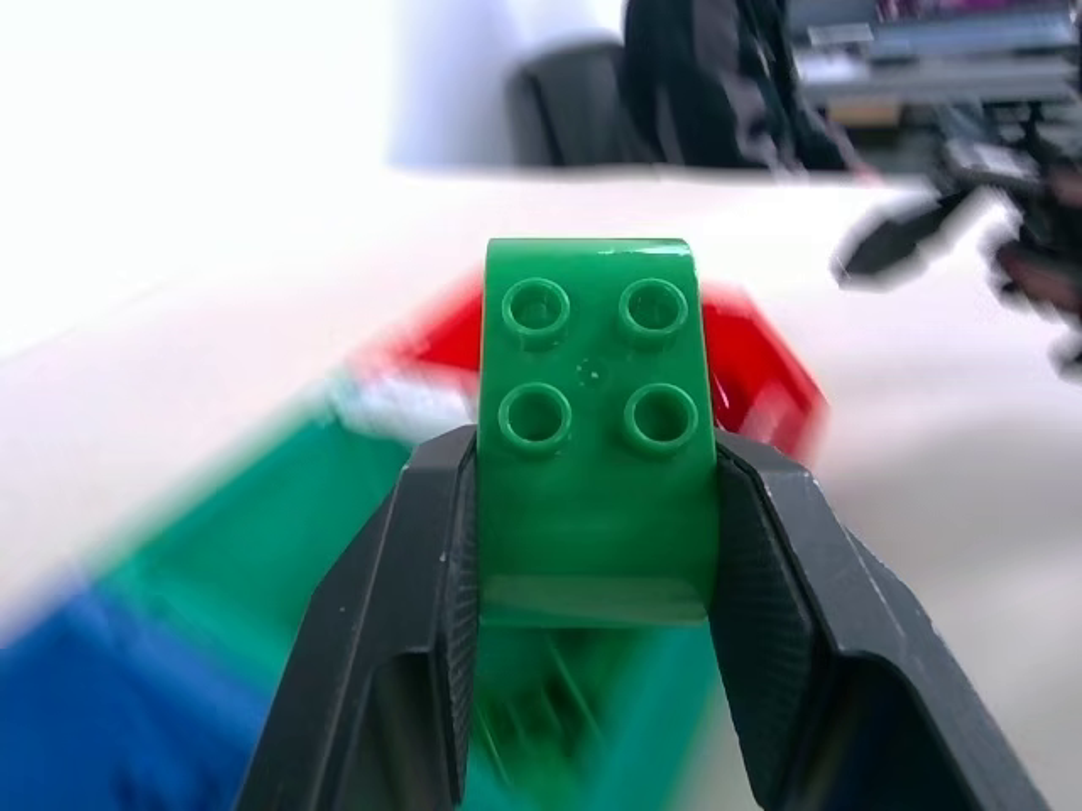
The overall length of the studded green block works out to 5.5 centimeters.
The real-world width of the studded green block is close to 3.1 centimeters.
